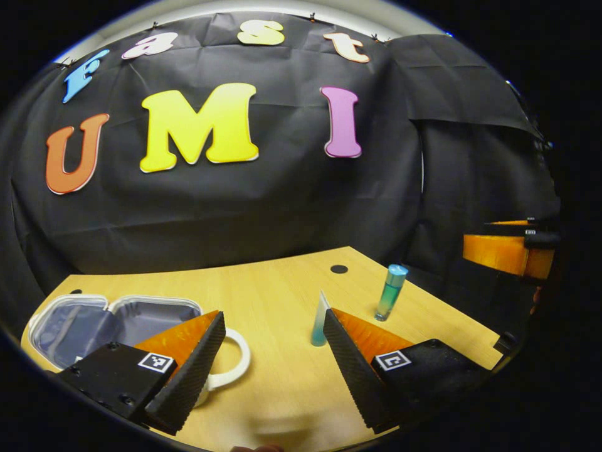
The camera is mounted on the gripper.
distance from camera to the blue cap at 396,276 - 31 cm.
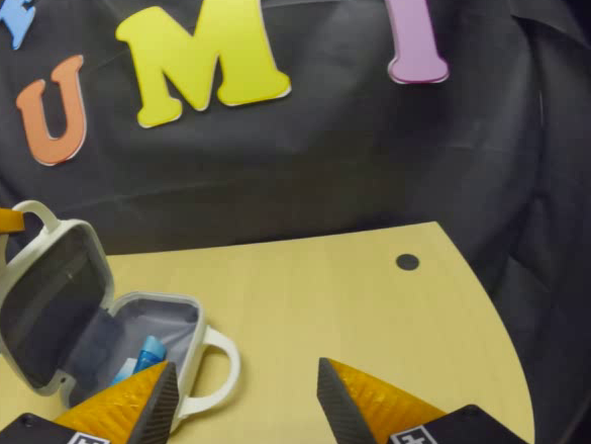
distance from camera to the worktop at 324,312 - 62 cm.
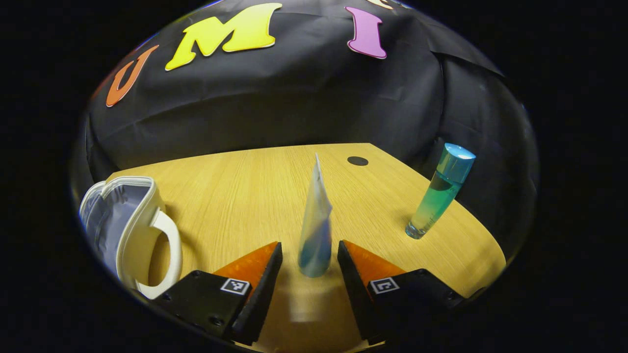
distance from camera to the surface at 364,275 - 8 cm.
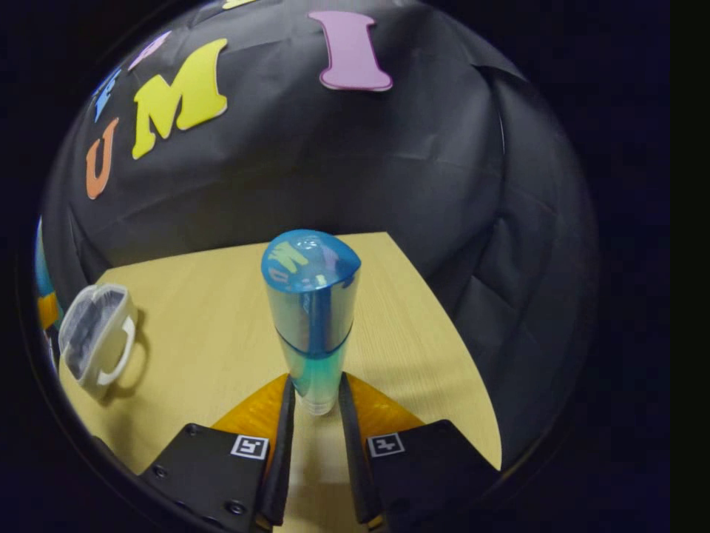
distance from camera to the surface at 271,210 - 62 cm.
